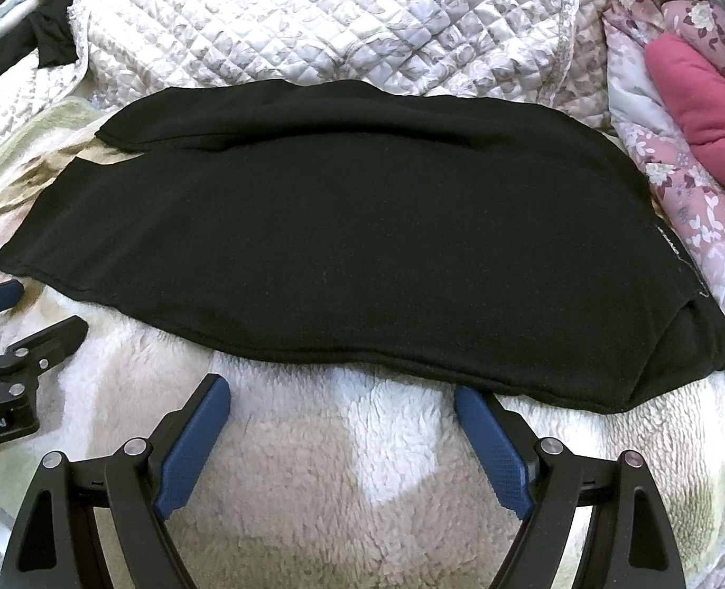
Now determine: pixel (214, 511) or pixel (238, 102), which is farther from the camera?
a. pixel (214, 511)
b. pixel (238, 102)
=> b
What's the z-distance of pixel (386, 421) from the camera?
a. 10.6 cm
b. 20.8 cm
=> a
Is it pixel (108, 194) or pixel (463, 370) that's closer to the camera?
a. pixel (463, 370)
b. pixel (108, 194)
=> a
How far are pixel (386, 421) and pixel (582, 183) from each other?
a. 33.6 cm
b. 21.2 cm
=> b
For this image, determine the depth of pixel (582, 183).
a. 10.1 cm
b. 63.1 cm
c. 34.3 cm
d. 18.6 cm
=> d
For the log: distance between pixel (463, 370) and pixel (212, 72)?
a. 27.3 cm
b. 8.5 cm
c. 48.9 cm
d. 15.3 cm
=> c
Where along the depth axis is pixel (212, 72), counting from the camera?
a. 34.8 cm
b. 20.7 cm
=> a
